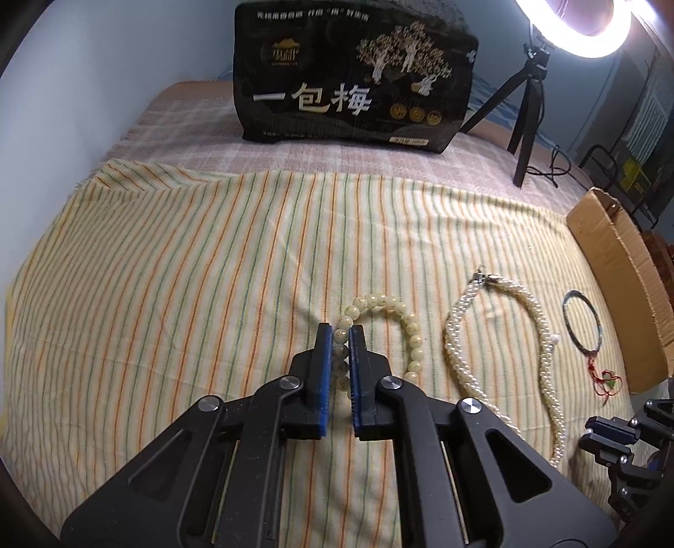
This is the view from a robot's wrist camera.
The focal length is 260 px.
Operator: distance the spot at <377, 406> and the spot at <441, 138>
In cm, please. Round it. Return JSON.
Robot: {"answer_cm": 28}
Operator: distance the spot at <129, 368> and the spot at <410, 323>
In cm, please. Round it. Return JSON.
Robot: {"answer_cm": 17}
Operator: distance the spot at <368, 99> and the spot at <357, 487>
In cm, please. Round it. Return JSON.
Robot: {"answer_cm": 29}
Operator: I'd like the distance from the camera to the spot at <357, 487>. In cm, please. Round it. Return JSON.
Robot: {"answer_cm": 9}
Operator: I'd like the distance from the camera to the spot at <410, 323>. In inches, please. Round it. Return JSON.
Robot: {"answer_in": 6}
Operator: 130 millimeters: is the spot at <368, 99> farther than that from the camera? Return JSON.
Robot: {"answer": true}
